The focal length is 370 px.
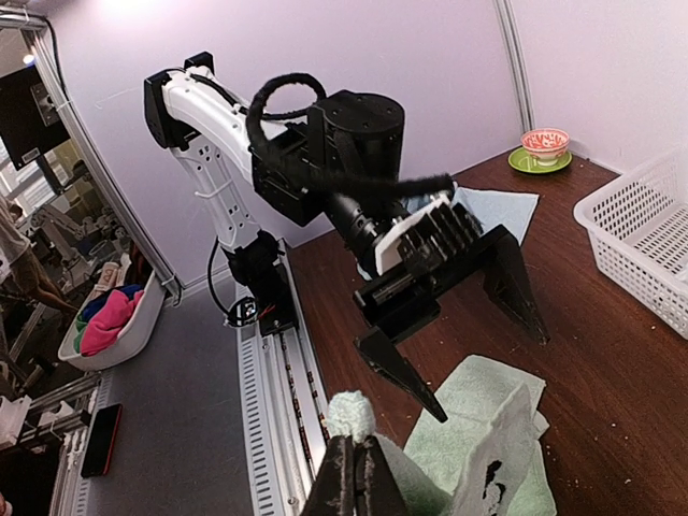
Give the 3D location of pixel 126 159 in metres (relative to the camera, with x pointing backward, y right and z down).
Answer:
(-0.652, -0.471, -0.203)

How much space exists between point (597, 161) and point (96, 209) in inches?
60.78

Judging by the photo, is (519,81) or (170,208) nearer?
(170,208)

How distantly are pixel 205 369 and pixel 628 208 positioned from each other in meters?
0.750

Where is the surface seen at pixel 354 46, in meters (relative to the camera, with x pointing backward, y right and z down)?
(-0.689, 0.010, -0.444)

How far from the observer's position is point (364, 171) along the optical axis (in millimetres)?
249

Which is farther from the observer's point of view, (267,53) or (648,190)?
(267,53)

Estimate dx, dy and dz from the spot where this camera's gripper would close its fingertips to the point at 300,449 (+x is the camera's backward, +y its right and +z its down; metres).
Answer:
(-0.316, -0.063, 0.187)

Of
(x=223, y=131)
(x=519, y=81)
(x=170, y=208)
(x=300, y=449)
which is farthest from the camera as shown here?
(x=519, y=81)

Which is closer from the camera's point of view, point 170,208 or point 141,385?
point 141,385

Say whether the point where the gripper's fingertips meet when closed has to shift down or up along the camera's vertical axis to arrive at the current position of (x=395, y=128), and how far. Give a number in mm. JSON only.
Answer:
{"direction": "up", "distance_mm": 139}

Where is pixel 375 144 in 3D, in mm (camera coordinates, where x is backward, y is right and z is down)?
(-233, 17, -73)

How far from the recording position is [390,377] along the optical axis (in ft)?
0.817

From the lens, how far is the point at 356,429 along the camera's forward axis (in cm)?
8.8

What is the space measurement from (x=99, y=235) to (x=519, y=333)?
1.345m

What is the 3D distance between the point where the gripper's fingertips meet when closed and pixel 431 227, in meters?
0.109

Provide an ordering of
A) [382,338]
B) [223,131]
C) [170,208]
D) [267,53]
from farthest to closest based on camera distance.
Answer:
[170,208], [267,53], [223,131], [382,338]

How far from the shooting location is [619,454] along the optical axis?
0.860ft

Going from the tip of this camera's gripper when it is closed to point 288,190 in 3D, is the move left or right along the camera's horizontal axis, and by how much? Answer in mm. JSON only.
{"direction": "left", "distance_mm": 54}

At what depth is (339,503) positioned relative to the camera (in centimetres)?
6.1

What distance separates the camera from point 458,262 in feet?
0.761

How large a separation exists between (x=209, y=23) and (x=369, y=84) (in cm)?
36.6

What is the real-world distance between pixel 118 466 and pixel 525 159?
1.021m

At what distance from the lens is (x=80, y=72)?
0.526m

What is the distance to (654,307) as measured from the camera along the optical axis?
0.348 metres

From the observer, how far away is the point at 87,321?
63.2 centimetres

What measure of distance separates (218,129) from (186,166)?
0.509 ft
